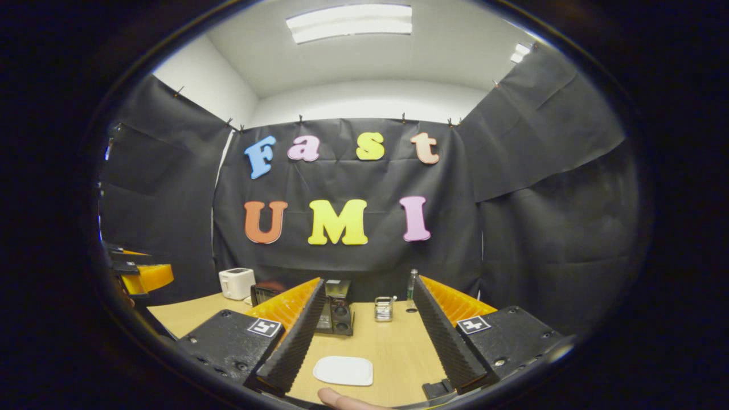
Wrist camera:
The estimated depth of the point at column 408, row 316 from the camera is 0.687 m.
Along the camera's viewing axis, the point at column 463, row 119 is 1.148 m out.
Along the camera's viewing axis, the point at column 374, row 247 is 1.045 m out.
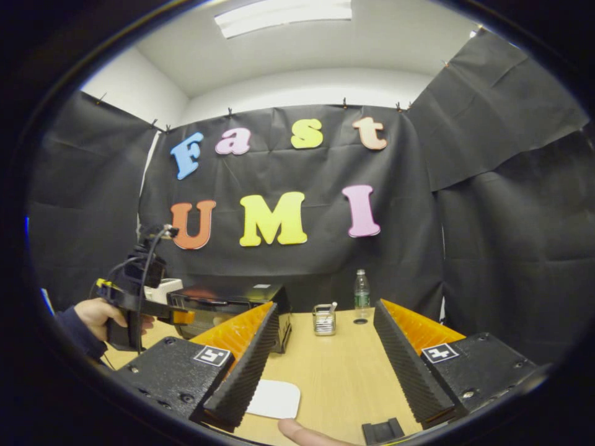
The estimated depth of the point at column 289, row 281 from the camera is 0.959 m.
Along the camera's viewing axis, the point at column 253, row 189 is 1.082 m out.
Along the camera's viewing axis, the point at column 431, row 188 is 0.930 m out.
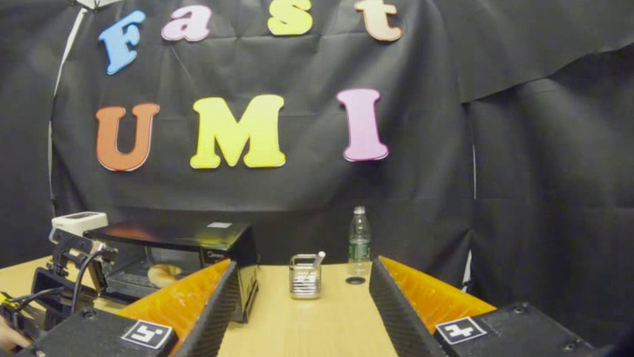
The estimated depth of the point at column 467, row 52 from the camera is 0.894 m.
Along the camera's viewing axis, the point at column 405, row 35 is 1.001 m out.
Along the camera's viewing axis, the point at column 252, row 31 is 0.978 m out.
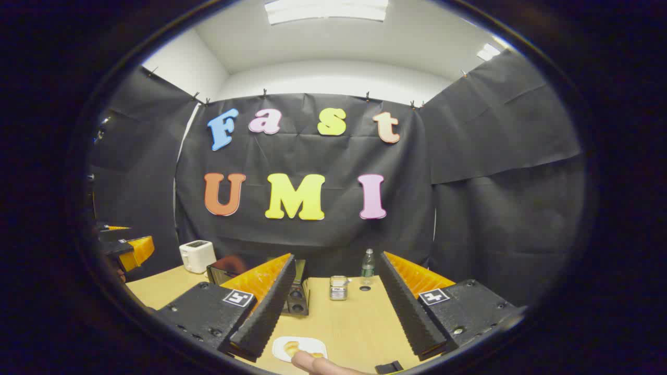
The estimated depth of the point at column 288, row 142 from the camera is 1.025 m.
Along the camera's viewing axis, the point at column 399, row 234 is 0.980 m out.
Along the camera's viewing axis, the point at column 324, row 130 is 1.059 m out.
